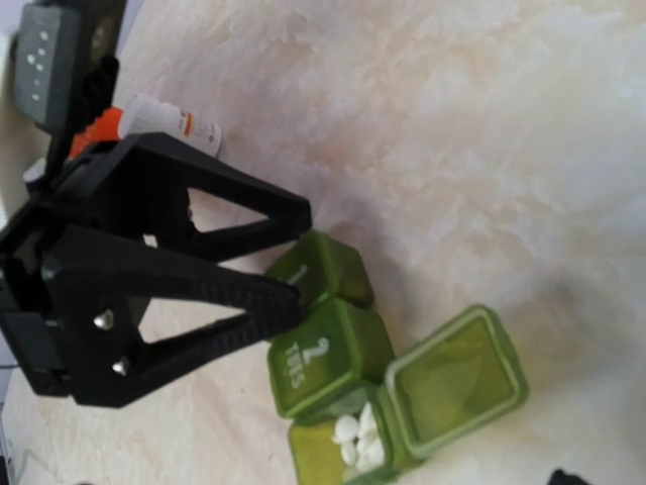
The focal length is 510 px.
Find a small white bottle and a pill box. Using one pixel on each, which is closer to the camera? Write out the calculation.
Small white bottle: pixel (146, 115), depth ≈ 28.6 cm
Pill box: pixel (460, 379), depth ≈ 12.7 cm
Comparison: 12.7 < 28.6
Closer to the camera: pill box
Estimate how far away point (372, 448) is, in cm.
15.4
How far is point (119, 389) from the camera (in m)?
0.171
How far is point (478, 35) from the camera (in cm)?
18.1
